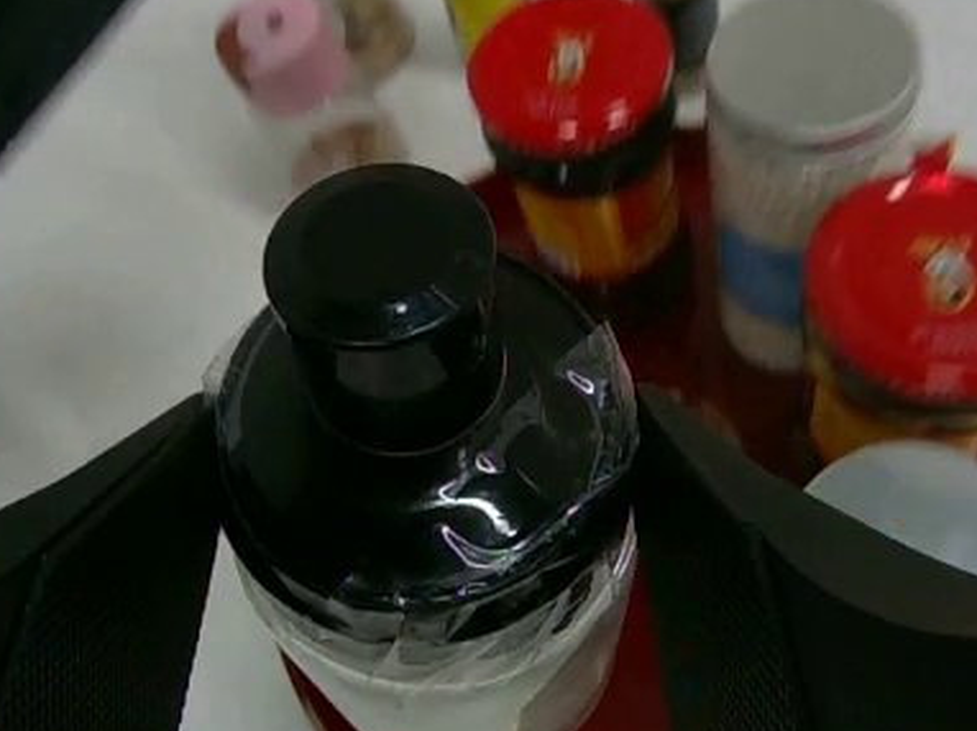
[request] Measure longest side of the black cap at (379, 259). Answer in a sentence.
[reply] The real-world length of the black cap at (379, 259) comes to approximately 32 millimetres.
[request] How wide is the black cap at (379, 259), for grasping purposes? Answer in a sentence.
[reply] Measured across, the black cap at (379, 259) comes to 21 millimetres.
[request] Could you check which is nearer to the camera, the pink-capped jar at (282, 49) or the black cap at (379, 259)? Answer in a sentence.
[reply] The pink-capped jar at (282, 49) and the black cap at (379, 259) differ in depth, and the closer of them is the black cap.
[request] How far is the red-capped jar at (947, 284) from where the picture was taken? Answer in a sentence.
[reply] The red-capped jar at (947, 284) sits 250 millimetres from the camera.
